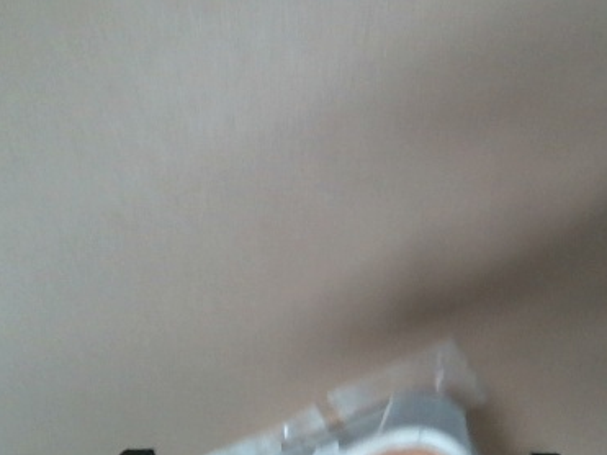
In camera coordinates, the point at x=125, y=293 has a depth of 266 mm.
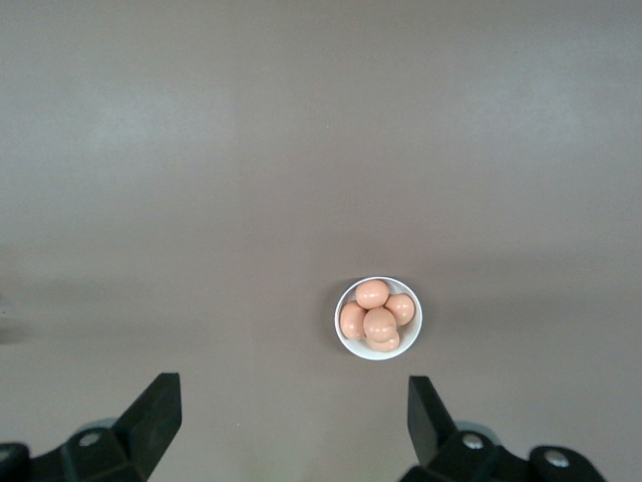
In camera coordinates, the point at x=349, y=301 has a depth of 557 mm.
